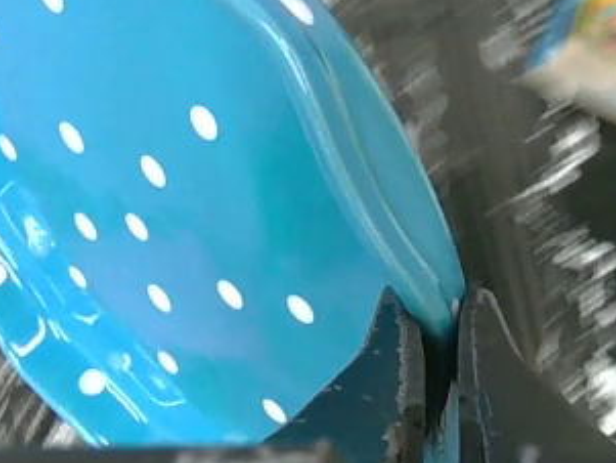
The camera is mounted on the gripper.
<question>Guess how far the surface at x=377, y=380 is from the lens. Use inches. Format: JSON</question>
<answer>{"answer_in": 4.0}</answer>
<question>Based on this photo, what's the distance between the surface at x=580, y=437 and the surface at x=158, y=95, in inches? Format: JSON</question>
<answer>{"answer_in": 5.2}</answer>
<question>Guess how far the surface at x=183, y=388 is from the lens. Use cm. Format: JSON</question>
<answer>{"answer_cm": 25.2}</answer>
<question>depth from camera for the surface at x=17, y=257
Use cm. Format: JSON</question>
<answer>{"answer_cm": 26.7}</answer>
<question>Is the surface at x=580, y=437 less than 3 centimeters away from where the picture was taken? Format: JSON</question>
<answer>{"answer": false}</answer>
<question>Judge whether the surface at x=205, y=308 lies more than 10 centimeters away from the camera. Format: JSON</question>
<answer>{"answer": true}</answer>
